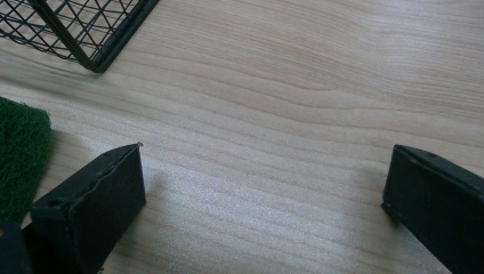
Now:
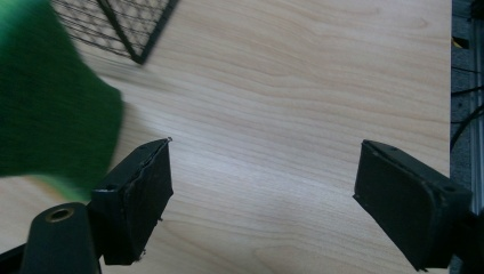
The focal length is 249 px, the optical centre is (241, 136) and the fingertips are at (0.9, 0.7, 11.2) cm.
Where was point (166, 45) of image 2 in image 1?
[139, 45]
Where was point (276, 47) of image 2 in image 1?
[311, 48]
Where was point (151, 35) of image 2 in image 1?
[118, 33]
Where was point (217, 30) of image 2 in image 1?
[219, 25]
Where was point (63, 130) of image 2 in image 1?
out of view
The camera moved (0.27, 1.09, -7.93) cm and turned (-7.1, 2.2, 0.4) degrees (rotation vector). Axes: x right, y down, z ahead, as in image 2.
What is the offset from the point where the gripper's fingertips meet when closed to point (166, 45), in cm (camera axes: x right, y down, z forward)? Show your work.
Match in image 1: (139, 45)
Lens distortion: small
Corrected for the turn = (139, 45) rotated by (7.1, -2.2, -0.4) degrees = (121, 7)
Parallax in x = 121 - 166 = -45 px
Pixels from centre = 121 - 241 = -120 px
Depth = (focal length * move right - pixels from centre * move ahead) / parallax = (249 * 0.27 - (-120) * (-7.93)) / (-45) = (67.23 - 951.6) / (-45) = -884.37 / (-45) = 19.7 cm
Right of the camera = (x - centre x) * depth / focal length = (166 - 241) * 19.7 / 249 = -5.9 cm
Down from the camera = (y - centre y) * depth / focal length = (45 - 136) * 19.7 / 249 = -7.2 cm
From the fingertips = (right, down, depth) - fingertips = (-5.9, -7.2, 19.7) - (0.9, 0.7, 11.2) = (-6.8, -7.9, 8.5) cm
Would closing now pinch that exact spot? no
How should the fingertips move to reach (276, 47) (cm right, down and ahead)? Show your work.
Match in image 1: (311, 48)
Lens distortion: small
Corrected for the turn = (311, 48) rotated by (7.1, -2.2, -0.4) degrees = (303, 12)
Parallax in y = 12 - 47 = -35 px
Pixels from centre = 12 - 136 = -124 px
Depth = (focal length * move down - pixels from centre * move ahead) / parallax = (249 * 1.09 - (-124) * (-7.93)) / (-35) = (271.41 - 983.32) / (-35) = -711.91 / (-35) = 20.3 cm
Right of the camera = (x - centre x) * depth / focal length = (276 - 241) * 20.3 / 249 = 2.9 cm
Down from the camera = (y - centre y) * depth / focal length = (47 - 136) * 20.3 / 249 = -7.3 cm
From the fingertips = (right, down, depth) - fingertips = (2.9, -7.3, 20.3) - (0.9, 0.7, 11.2) = (2.0, -8.0, 9.1) cm
Would closing now pinch that exact spot? no
